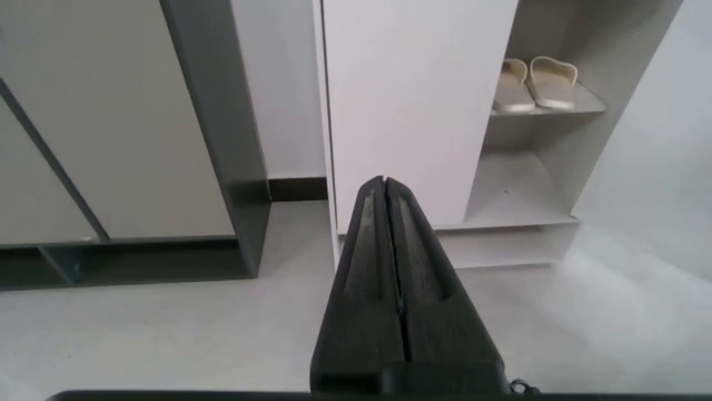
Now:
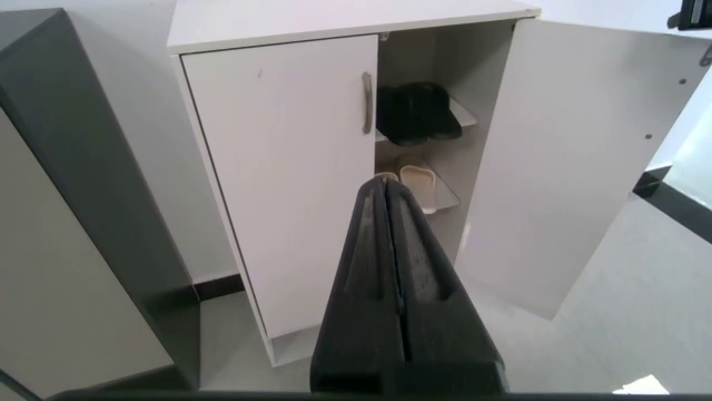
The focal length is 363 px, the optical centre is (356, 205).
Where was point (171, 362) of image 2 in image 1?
[233, 235]
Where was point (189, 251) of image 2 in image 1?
[270, 139]
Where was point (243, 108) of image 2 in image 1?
out of view
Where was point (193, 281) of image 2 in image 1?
[268, 176]
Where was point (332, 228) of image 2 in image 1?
[443, 88]
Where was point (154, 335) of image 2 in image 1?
[219, 193]
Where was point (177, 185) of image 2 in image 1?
[269, 52]
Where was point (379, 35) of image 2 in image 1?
out of view
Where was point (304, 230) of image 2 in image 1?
[408, 82]
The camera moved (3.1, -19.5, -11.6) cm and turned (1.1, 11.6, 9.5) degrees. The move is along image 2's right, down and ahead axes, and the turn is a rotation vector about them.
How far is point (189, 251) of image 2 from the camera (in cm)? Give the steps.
Match in image 1: (270, 139)
Lens distortion: small
With the camera's turn undone = (270, 139) rotated by (-1.1, -11.6, -9.5) degrees = (178, 164)
Parallax in y = 164 - 251 = -87 px
Pixels from centre = 164 - 205 = -41 px
Depth = (focal length * move down - pixels from centre * move ahead) / parallax = (363 * (-19.5) - (-41) * (-11.6)) / (-87) = (-7078.5 - 475.6) / (-87) = -7554.1 / (-87) = 86.8 cm
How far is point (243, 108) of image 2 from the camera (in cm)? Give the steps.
Match in image 1: out of view, so can't triangulate
Depth by eye ~ 44.6 cm
